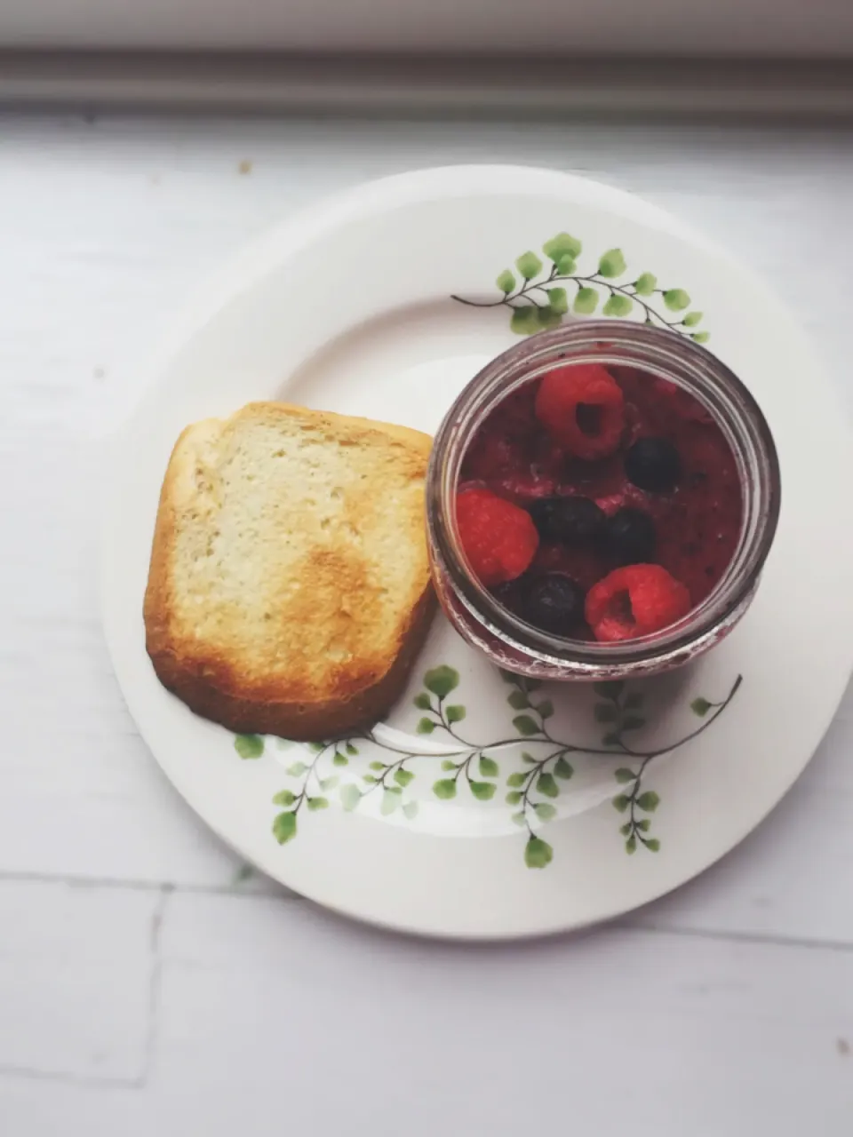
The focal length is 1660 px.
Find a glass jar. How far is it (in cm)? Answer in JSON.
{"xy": [638, 650], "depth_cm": 38.9}
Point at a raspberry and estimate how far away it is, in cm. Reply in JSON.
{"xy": [634, 603], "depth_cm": 39.0}
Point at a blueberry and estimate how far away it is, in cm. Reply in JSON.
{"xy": [568, 520], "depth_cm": 39.6}
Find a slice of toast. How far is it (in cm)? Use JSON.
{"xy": [290, 571], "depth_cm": 44.8}
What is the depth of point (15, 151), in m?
0.50
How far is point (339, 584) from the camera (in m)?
0.45
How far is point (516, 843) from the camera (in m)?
0.44
